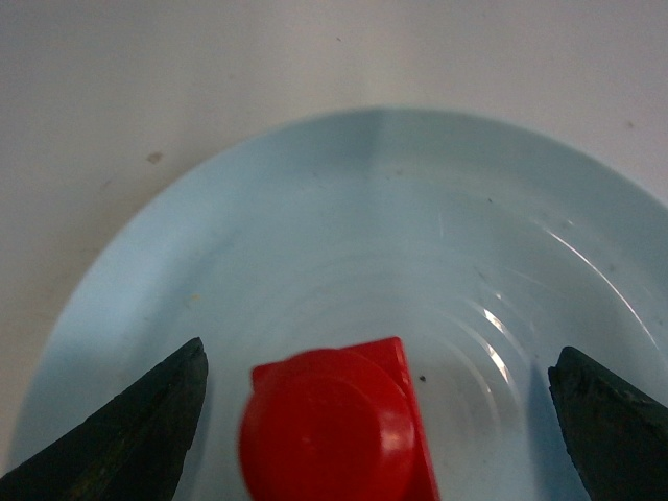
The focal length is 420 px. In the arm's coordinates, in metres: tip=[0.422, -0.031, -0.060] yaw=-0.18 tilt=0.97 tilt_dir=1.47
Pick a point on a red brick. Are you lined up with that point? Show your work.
Red brick: at (334, 423)
Going straight down, the gripper lands at: (380, 354)
Gap right in the image ≈ -0.007 m
Gap up in the image ≈ -0.019 m
Image right, in the arm's axes = (cos(yaw), sin(yaw)) = (cos(-0.18), sin(-0.18)) = (0.984, -0.179)
Image up, in the arm's axes = (-sin(yaw), cos(yaw)) = (0.179, 0.984)
Move = gap right · image right + gap up · image up = -0.007 · (0.984, -0.179) + (-0.019) · (0.179, 0.984) = (-0.010, -0.017) m
New position = tip + move = (0.422, -0.031) + (-0.010, -0.017) = (0.412, -0.048) m
Length of the move = √((-0.010)² + (-0.017)²) = 0.01972 m
Lined up (within 0.02 m)? 0.01972 < 0.02, so yes
